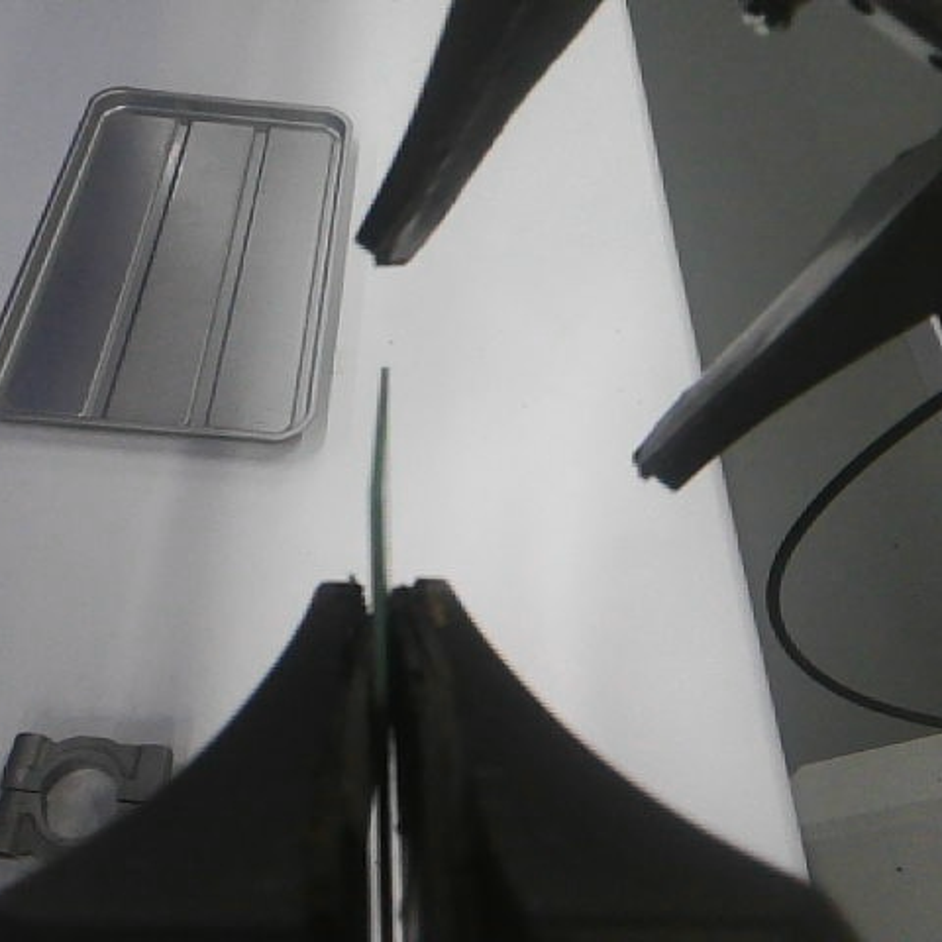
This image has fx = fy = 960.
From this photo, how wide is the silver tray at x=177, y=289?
15 cm.
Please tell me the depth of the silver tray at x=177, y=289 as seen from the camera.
46 cm.
